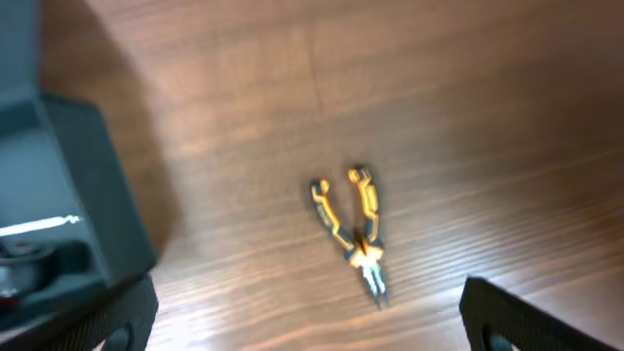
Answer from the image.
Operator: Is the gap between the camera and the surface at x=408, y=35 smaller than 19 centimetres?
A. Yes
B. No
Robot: B.
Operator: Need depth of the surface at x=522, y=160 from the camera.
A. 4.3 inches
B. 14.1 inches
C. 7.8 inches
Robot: B.
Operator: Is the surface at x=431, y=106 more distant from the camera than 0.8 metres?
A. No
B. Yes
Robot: A.
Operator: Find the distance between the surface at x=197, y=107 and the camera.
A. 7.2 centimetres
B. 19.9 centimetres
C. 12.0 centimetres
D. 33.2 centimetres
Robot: D.
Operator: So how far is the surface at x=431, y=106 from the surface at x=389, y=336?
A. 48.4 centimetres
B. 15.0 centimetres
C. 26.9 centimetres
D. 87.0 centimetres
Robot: C.
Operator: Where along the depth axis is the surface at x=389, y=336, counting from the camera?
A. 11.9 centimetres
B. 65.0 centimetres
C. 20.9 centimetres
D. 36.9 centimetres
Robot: D.
